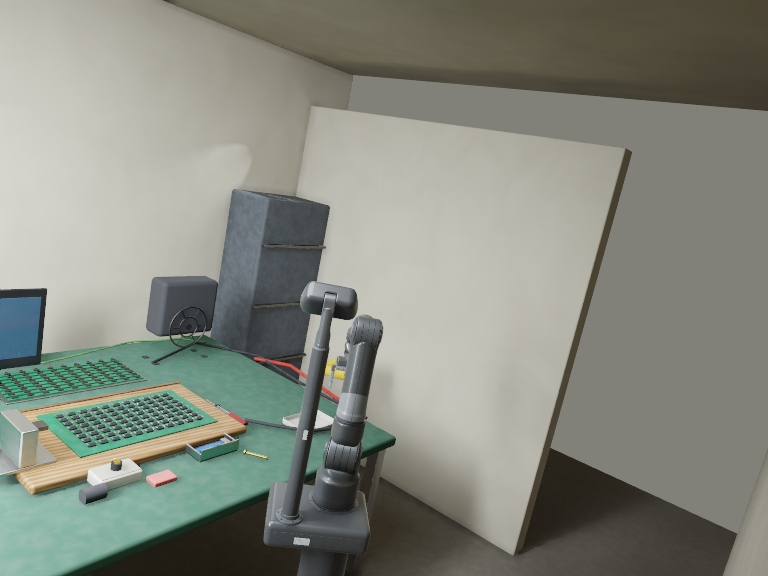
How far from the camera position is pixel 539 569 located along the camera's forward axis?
3244 millimetres

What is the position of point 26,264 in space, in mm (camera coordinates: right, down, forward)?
(-1803, -118, 2948)

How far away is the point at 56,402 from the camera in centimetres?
247.1

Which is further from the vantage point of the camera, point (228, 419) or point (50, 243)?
point (50, 243)

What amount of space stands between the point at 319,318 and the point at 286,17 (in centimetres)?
198.9

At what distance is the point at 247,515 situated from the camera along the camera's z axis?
10.469 ft

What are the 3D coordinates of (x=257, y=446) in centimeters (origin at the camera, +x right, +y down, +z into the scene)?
(-53.0, 66.4, 245.0)

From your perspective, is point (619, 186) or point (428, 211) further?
point (428, 211)

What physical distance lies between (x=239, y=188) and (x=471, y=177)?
152.6cm

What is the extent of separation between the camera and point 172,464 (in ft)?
7.189

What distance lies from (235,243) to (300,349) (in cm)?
92.1

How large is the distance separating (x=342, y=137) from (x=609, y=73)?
1820mm

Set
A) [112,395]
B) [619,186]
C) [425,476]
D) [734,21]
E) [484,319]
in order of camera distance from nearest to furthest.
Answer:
1. [734,21]
2. [112,395]
3. [619,186]
4. [484,319]
5. [425,476]

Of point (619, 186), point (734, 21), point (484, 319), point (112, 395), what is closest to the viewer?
point (734, 21)

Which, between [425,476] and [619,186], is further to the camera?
[425,476]

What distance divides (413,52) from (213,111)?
126.7 cm

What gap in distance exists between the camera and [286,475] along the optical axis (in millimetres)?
2276

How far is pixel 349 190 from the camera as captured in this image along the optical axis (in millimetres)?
3944

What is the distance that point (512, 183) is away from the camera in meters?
3.233

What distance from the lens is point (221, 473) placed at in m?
2.198

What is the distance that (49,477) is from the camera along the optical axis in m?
1.902

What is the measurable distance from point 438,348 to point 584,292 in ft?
3.130

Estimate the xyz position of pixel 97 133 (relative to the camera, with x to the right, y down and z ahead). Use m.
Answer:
(-1.490, -0.804, 3.041)
